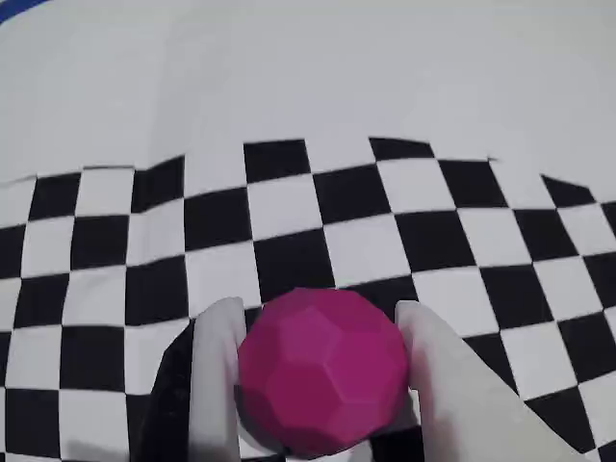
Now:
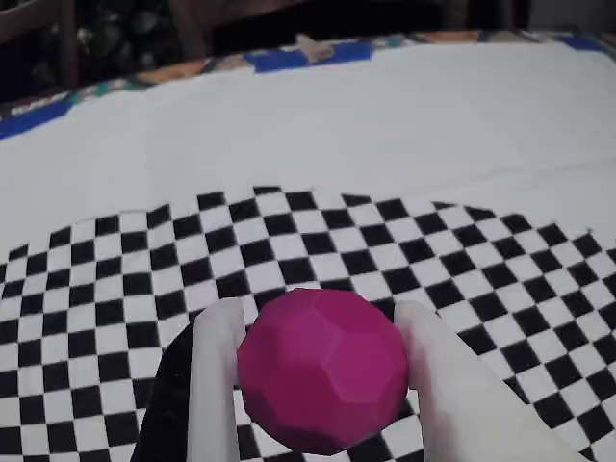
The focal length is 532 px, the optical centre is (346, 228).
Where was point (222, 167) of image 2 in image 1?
[302, 92]
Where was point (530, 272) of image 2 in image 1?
out of view
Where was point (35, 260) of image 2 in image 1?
out of view
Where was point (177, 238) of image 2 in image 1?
[190, 244]
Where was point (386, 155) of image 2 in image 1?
[597, 113]
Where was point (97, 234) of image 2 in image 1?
[34, 214]
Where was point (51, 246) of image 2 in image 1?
out of view
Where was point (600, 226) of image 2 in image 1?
out of view
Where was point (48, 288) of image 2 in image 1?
out of view
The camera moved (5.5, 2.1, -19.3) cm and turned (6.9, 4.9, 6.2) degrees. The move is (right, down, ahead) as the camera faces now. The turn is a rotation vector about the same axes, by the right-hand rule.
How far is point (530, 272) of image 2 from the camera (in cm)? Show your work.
Match in image 1: out of view, so can't triangulate
Depth ≈ 32.0 cm
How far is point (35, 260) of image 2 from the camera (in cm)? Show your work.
Match in image 1: out of view, so can't triangulate
Depth ≈ 31.3 cm
